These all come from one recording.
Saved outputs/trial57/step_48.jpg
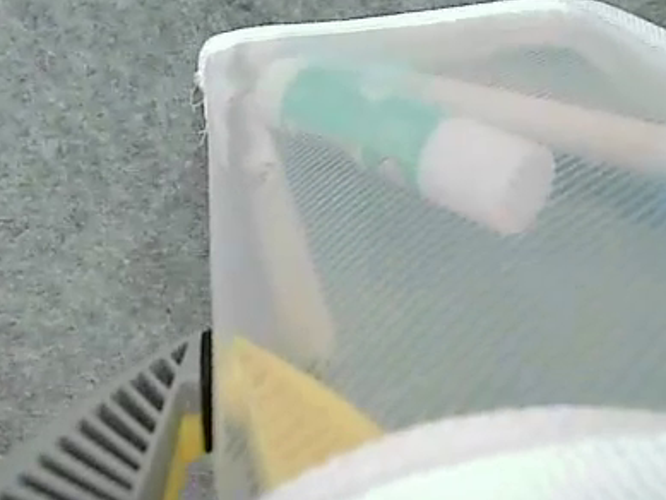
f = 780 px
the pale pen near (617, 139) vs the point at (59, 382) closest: the pale pen near (617, 139)
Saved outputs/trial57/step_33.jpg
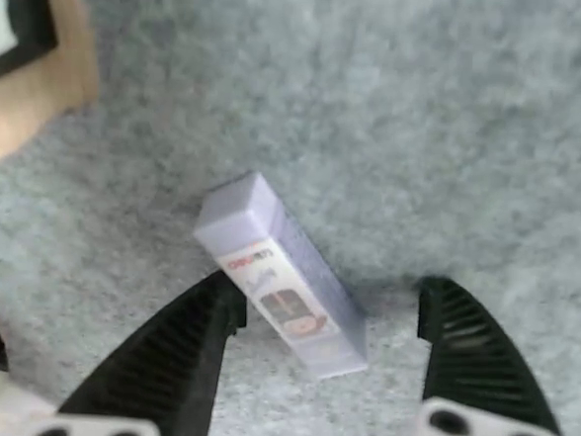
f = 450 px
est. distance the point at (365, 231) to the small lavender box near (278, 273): 2.4 centimetres
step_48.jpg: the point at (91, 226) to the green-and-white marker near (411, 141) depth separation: 4.8 centimetres
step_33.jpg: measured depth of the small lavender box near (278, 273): 11.1 centimetres
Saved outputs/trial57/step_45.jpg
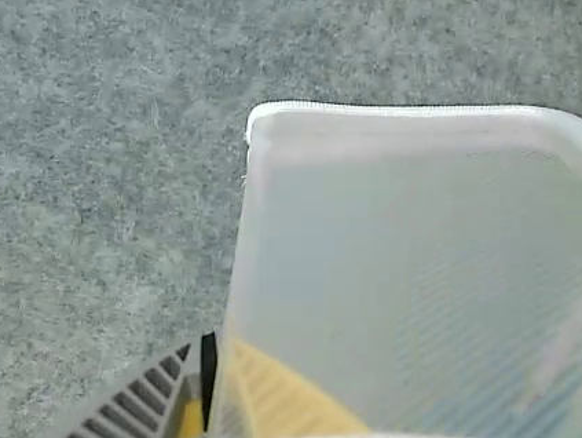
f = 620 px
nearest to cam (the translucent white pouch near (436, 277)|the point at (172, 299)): the translucent white pouch near (436, 277)
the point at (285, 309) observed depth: 19.3 centimetres
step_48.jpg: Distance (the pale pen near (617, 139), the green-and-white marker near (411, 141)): 5.2 centimetres
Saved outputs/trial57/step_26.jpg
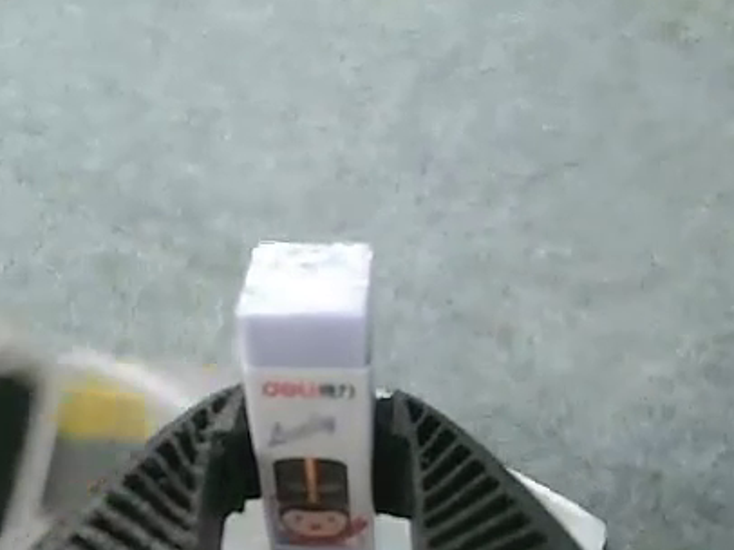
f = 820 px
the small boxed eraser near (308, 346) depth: 11.6 centimetres
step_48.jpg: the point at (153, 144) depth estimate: 24.2 centimetres
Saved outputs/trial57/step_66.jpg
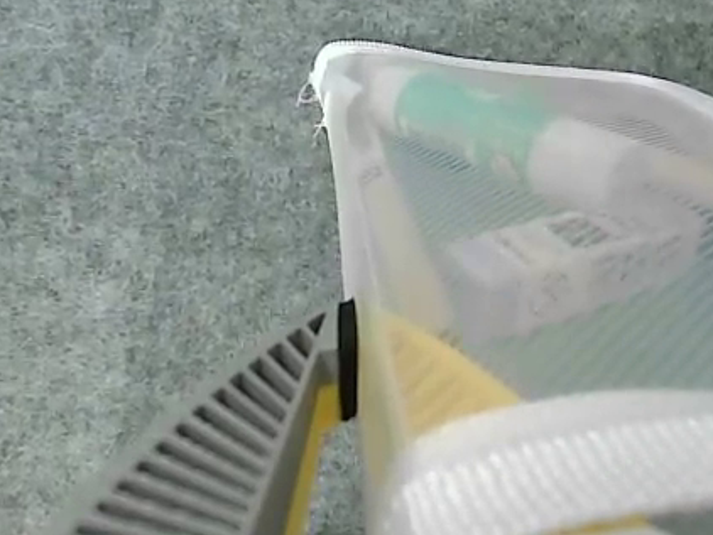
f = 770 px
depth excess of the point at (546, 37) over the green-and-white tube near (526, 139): 3.6 centimetres
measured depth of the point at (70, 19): 25.6 centimetres
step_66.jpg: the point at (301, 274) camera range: 26.6 centimetres
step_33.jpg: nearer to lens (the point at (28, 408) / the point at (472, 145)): the point at (472, 145)
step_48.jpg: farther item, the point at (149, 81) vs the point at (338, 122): the point at (149, 81)
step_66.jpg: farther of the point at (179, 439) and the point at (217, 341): the point at (217, 341)
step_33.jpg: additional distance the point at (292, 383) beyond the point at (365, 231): 4.8 centimetres
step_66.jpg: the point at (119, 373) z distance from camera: 26.6 centimetres
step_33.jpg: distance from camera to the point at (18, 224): 13.0 centimetres
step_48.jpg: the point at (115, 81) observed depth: 23.9 centimetres
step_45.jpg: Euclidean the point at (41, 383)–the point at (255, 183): 12.6 centimetres
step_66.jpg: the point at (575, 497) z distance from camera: 8.3 centimetres
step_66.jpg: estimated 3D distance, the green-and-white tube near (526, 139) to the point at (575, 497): 15.8 centimetres
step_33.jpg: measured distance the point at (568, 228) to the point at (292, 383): 10.0 centimetres
